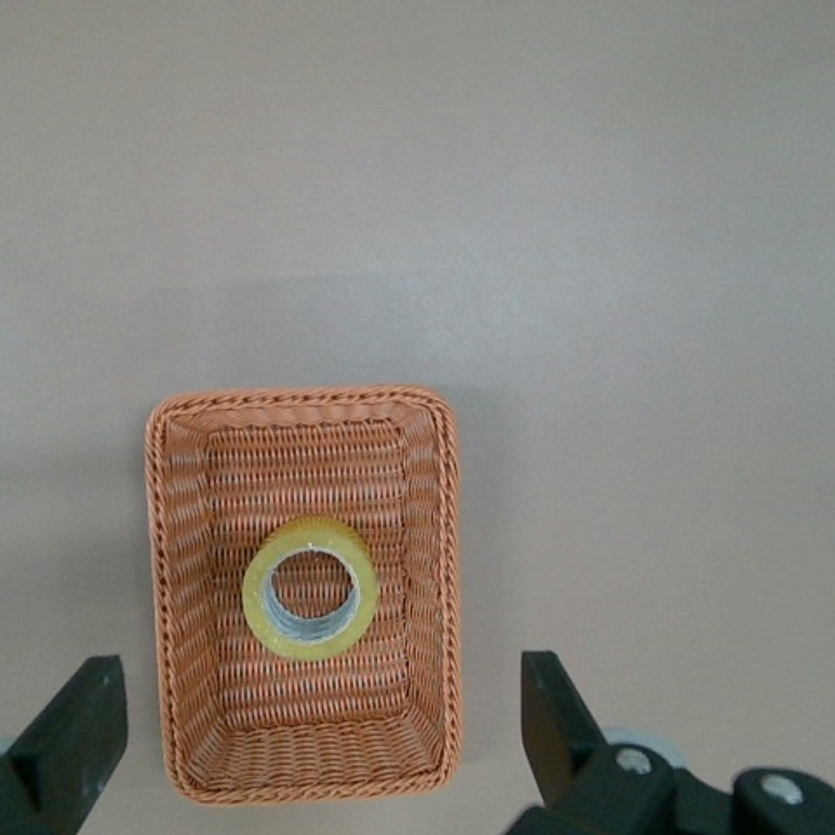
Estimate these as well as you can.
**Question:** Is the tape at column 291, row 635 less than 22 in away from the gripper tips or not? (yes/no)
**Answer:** yes

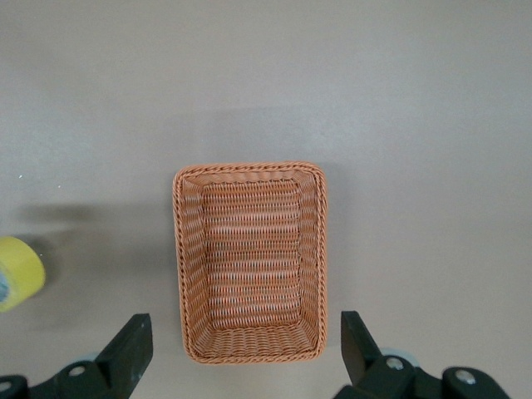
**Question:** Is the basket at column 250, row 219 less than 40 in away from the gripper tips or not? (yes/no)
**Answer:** yes

